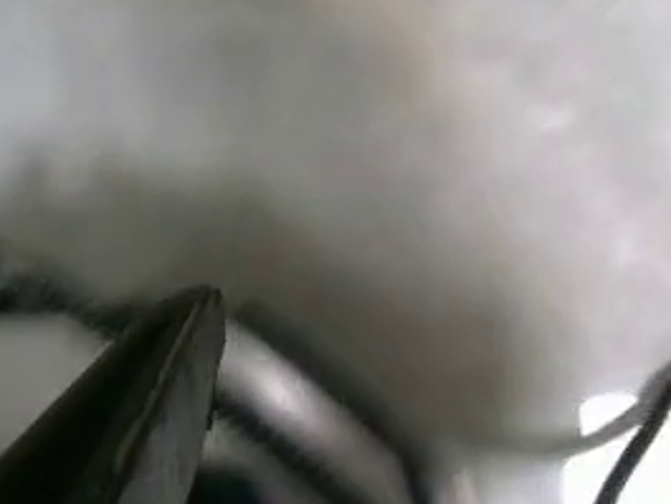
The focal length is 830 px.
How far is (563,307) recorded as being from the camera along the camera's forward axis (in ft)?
2.439

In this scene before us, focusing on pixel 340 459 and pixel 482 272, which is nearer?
pixel 340 459

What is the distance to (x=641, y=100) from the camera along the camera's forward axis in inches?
28.27

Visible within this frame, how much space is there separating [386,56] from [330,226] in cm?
16.1

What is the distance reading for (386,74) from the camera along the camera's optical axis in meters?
0.762

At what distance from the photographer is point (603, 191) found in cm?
73.0

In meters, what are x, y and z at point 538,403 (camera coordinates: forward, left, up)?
(0.751, -0.190, -0.143)

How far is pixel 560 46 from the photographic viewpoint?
0.730 metres

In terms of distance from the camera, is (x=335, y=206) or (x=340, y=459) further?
(x=335, y=206)

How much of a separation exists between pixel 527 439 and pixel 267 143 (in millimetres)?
367

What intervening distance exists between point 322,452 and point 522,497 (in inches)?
12.10

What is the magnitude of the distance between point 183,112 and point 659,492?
0.549 metres

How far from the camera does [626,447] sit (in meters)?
0.686

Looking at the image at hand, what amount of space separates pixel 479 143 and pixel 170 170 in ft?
0.932

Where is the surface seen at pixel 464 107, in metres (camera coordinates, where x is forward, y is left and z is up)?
(0.749, -0.118, 0.130)

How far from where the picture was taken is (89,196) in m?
0.817

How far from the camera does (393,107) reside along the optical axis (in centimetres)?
76.2

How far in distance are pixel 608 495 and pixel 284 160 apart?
1.377 feet

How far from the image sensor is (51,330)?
569 mm

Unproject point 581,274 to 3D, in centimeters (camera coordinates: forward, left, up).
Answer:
(73.8, -22.6, -2.0)

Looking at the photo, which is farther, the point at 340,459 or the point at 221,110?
the point at 221,110
